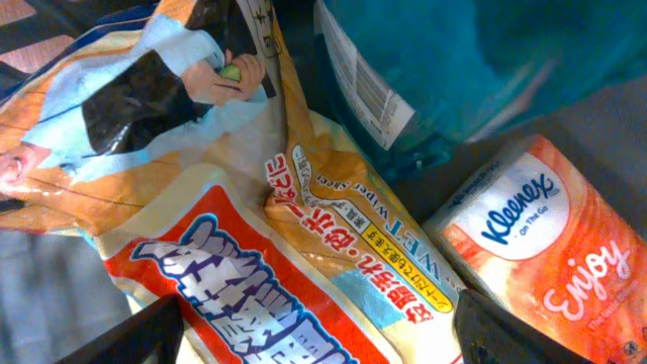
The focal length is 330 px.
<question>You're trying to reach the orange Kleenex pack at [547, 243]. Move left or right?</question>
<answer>Right</answer>
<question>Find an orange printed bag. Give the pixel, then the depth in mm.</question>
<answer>[132, 101], 66 mm</answer>
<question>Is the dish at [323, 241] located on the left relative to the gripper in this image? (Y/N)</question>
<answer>Not in view</answer>
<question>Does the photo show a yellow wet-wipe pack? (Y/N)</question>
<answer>Y</answer>
